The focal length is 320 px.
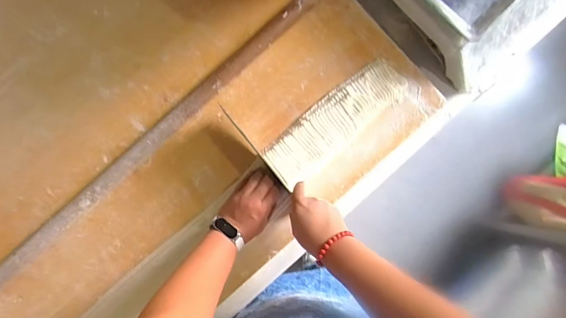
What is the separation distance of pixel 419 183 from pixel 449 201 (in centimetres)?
15.6

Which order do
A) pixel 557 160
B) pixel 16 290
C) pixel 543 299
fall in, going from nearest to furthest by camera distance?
pixel 16 290
pixel 543 299
pixel 557 160

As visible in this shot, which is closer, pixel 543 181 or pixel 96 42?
pixel 96 42

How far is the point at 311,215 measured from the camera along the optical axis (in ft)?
1.569

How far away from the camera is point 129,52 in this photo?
617 millimetres

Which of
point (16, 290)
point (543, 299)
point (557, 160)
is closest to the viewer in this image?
point (16, 290)

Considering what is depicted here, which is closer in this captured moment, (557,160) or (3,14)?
(3,14)

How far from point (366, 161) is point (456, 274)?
3.196 ft

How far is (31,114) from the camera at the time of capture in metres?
0.594

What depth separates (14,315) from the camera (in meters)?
0.572

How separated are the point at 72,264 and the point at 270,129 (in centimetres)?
44.2

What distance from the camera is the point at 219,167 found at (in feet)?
1.960

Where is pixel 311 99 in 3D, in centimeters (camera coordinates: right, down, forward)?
(5.4, -11.1, 60.8)

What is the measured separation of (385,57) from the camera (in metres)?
0.618

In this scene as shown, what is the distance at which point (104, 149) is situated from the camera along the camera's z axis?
0.596 metres

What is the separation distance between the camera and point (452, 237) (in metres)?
1.336

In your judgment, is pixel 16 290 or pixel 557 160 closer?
pixel 16 290

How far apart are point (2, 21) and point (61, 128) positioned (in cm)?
23.7

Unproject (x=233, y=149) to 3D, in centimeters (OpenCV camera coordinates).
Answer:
(-9.4, -1.7, 60.1)

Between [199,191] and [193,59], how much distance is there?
0.818 feet

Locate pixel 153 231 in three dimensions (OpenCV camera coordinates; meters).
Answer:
(-0.238, 0.134, 0.588)

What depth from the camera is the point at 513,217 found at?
1168 millimetres

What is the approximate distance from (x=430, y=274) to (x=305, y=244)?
121.1 cm
